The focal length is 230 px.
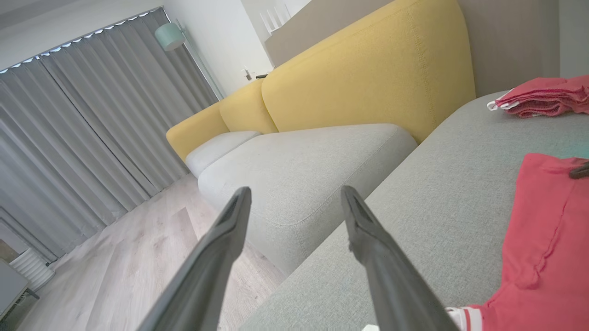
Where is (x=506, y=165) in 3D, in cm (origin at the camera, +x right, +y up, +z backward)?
(31.6, 1.3, -32.3)

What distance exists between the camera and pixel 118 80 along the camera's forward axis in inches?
107.71

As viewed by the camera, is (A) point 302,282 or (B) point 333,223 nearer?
(A) point 302,282

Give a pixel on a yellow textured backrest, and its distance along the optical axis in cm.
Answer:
[368, 69], 76.2 cm

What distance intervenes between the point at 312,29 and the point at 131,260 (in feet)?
6.45

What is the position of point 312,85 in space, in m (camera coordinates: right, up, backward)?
(0.083, 0.415, -1.042)

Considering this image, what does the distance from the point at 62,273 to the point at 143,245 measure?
1235mm

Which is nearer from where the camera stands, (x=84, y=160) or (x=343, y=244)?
(x=343, y=244)

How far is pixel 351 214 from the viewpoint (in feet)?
0.29

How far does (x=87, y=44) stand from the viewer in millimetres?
2535

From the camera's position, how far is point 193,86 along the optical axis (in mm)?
3188

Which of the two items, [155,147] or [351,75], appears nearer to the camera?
[351,75]

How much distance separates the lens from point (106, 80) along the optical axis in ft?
8.79

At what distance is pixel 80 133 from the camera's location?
2621mm

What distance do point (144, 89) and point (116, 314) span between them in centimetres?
276.0

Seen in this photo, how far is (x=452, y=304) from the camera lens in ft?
0.70

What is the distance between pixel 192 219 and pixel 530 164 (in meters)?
1.86

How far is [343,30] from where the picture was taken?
34.34 inches
